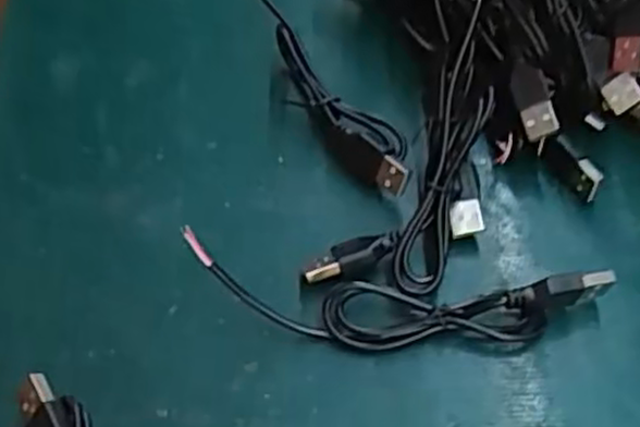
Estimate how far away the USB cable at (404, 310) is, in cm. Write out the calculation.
Opposite edges: (180, 231), (617, 278)
Actual span ≈ 15.6 cm
Apparent span = √((617 - 180)² + (278 - 231)²) = 440 px
Focal length ≈ 800 px
Depth = focal length × actual span / apparent span = 800 × 15.6 / 440 = 28.4 cm
